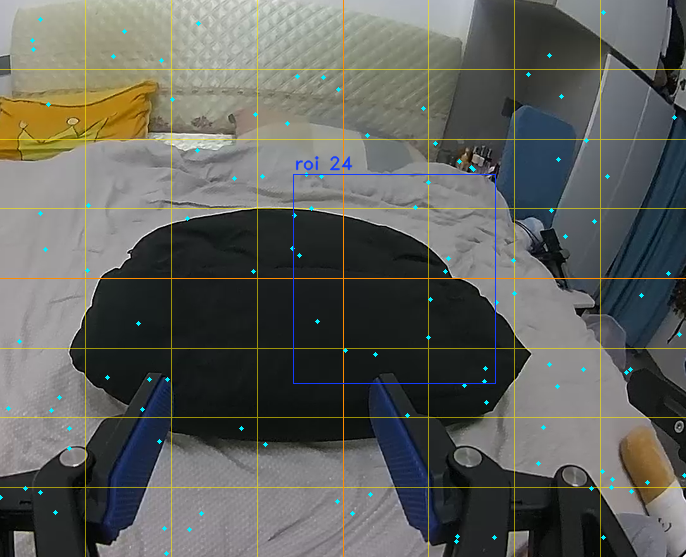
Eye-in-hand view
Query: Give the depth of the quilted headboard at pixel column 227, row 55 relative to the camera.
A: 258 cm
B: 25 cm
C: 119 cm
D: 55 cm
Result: C
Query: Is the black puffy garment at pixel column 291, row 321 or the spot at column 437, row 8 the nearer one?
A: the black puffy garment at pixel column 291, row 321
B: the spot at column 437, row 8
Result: A
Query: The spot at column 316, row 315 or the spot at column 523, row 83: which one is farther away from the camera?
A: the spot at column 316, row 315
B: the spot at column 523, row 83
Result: B
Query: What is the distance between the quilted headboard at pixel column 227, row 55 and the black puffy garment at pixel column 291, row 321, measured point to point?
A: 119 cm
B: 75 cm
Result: A
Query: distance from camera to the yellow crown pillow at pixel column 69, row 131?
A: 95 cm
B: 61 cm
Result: A
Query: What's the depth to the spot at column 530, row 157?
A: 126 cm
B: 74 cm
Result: A
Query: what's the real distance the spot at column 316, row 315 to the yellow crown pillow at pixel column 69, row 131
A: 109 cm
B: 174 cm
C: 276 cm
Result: A
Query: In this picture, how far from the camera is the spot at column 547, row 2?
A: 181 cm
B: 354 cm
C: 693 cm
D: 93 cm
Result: D
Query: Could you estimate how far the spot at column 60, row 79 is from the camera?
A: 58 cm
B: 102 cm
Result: B
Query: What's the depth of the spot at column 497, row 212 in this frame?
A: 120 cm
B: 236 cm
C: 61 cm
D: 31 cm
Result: A
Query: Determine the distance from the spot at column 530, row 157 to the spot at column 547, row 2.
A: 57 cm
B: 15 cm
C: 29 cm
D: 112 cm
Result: A
